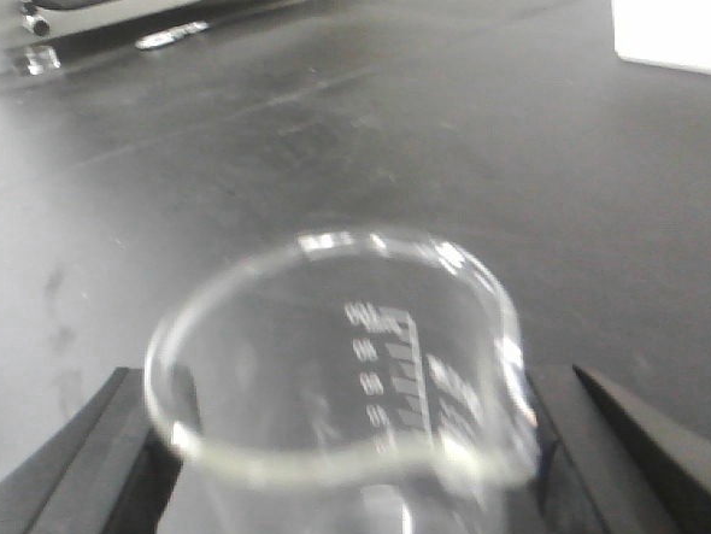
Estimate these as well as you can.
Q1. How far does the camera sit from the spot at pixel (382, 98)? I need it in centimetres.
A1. 42 centimetres.

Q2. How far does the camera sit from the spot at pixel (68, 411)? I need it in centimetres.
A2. 20 centimetres.

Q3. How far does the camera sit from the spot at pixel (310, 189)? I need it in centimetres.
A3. 31 centimetres.

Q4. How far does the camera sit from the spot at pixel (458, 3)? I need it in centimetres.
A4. 65 centimetres.

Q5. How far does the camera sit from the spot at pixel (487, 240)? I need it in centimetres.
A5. 25 centimetres.

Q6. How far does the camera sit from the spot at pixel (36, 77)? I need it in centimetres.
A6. 67 centimetres.

